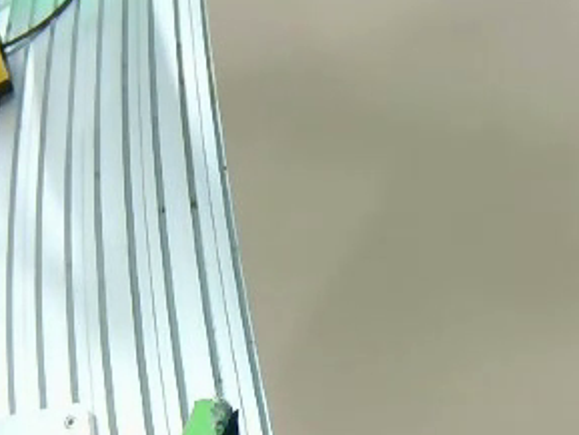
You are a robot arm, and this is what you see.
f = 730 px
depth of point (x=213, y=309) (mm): 593
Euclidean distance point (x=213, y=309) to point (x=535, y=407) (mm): 295
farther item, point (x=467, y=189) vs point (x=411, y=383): point (x=467, y=189)
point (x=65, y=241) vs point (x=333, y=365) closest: point (x=333, y=365)
